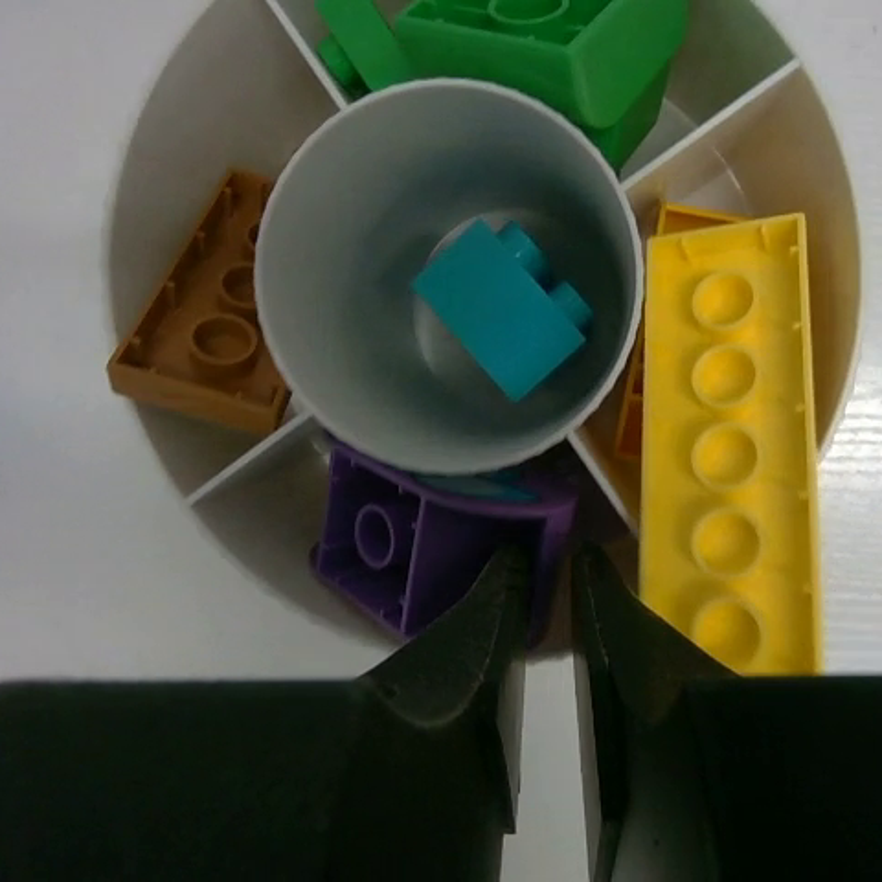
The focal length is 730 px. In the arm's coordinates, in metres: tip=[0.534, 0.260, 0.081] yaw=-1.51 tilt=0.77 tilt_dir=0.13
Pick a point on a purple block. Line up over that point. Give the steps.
Purple block: at (405, 546)
Where the gripper would land: (541, 553)
Offset right in the image: about -0.026 m
Offset up in the image: about 0.004 m
Image right, in the arm's axes = (cos(yaw), sin(yaw)) = (cos(-1.51), sin(-1.51)) = (0.061, -0.998)
Image up, in the arm's axes = (-sin(yaw), cos(yaw)) = (0.998, 0.061)
Move = offset right * image right + offset up * image up = -0.026 * (0.061, -0.998) + 0.004 * (0.998, 0.061) = (0.002, 0.026) m
Target = tip + move = (0.534, 0.260) + (0.002, 0.026) = (0.536, 0.286) m
Distance to move = sqrt(0.002^2 + 0.026^2) = 0.026 m
Lined up before the move (within 0.02 m)? 0.026 >= 0.02, so no
